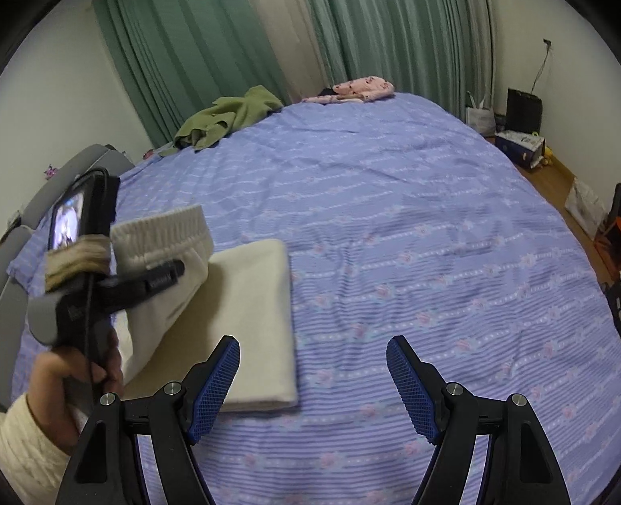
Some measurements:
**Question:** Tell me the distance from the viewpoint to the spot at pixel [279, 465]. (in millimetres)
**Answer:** The depth is 191 mm.

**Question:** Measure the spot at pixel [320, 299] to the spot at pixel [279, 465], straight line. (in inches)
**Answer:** The distance is about 8.7 in.

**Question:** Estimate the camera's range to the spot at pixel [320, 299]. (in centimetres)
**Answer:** Maybe 32.9 cm.

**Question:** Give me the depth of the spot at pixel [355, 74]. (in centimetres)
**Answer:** Looks like 158.0 cm.

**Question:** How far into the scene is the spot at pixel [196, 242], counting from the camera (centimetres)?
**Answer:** Its depth is about 28.6 cm.

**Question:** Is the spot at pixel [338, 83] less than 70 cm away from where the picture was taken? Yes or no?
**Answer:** No

